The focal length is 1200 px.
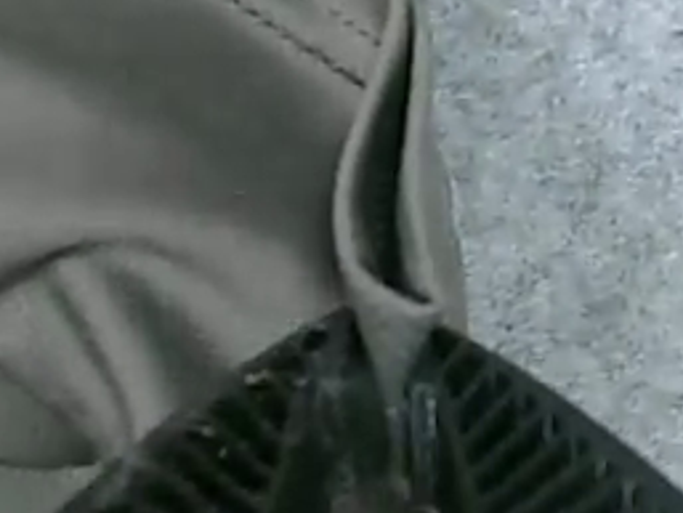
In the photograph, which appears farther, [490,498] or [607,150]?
[607,150]

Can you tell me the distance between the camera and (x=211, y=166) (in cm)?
16.0

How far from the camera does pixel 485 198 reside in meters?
0.183

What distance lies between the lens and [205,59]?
6.21 inches

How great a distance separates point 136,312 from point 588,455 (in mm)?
74

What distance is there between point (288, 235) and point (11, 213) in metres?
0.035

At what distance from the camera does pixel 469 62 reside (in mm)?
177

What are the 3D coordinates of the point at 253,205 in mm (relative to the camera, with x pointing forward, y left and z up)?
(159, 11, 7)

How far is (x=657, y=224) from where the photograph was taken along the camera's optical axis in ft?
0.609

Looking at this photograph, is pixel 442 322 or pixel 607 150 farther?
pixel 607 150

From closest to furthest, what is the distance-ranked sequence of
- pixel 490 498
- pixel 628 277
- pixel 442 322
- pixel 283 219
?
1. pixel 490 498
2. pixel 442 322
3. pixel 283 219
4. pixel 628 277

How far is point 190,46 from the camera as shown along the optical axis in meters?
0.158

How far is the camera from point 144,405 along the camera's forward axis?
0.162 metres

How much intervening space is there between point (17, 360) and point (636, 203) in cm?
9.3

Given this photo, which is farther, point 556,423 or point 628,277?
point 628,277

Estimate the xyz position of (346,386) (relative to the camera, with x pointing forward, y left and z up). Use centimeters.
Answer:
(12.7, -0.1, -1.4)

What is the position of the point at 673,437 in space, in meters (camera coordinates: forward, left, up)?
(0.198, -0.055, -0.030)

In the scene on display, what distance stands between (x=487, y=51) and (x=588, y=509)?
9.1cm

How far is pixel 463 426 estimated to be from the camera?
0.386 ft

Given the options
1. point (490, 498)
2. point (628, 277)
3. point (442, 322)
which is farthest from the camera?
point (628, 277)

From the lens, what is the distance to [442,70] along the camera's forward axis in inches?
6.96

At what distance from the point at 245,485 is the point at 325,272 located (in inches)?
2.12
